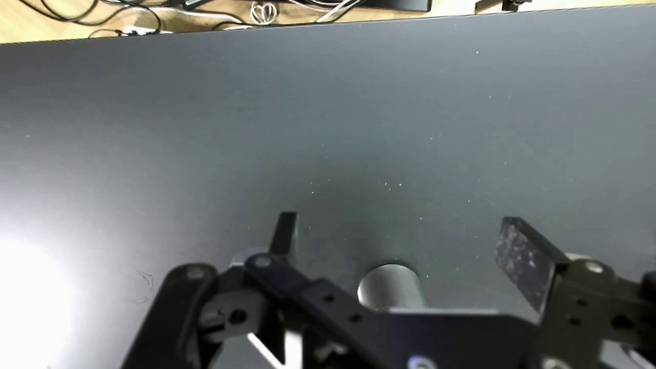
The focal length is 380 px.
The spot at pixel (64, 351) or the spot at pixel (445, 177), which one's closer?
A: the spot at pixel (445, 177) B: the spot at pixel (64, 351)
A
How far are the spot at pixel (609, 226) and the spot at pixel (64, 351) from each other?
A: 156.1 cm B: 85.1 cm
B
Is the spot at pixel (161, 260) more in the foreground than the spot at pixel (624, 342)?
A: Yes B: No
B
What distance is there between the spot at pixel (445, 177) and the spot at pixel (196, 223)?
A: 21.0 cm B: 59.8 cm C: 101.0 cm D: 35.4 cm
D
